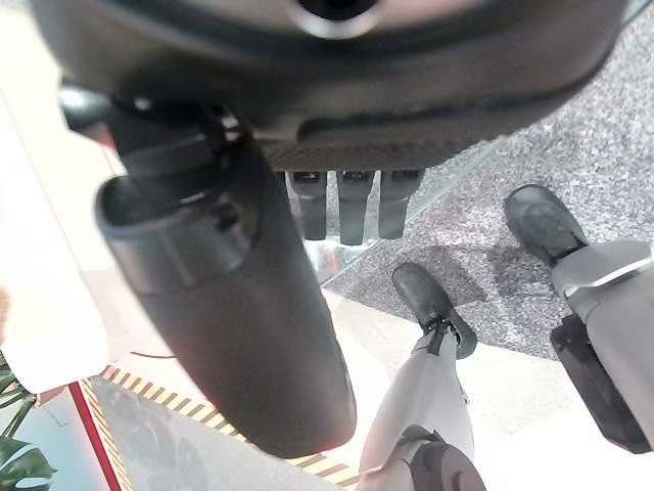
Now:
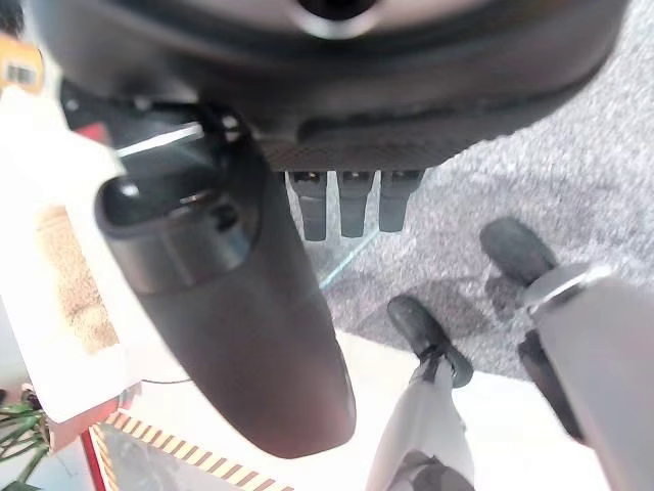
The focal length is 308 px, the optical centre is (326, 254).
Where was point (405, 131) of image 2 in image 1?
on the gripper
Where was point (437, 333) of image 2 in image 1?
[445, 304]
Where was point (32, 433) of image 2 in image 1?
[16, 384]
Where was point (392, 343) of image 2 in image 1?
[394, 311]
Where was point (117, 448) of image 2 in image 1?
[107, 397]
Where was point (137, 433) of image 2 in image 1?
[127, 384]
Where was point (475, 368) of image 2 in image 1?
[480, 339]
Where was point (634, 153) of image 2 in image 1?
out of view
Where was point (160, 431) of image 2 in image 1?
[151, 383]
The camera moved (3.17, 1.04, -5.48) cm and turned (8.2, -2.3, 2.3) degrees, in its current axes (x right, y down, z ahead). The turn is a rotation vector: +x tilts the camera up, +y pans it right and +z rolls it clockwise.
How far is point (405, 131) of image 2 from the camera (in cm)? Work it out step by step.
Match in image 1: it moves with the camera, so can't triangulate
Depth by eye: about 6.5 cm
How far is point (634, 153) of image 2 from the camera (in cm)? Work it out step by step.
Match in image 1: out of view, so can't triangulate
Depth by eye: about 46.6 cm
